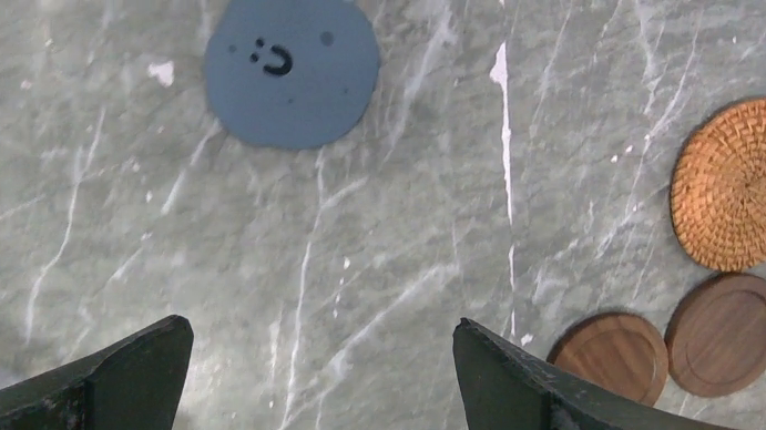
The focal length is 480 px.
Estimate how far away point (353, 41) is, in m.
0.24
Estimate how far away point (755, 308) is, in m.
0.32
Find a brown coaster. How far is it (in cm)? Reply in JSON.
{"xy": [726, 324], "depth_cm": 32.0}
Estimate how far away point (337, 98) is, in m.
0.25
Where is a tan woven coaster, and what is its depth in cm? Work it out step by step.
Pixel: (739, 191)
Edges: (740, 103), (740, 269)
Size in pixels = 269 - 103 = 166 px
True size ~ 10.6 cm
Depth = focal length * true size / size in pixels = 480 * 10.6 / 166 = 30.7 cm
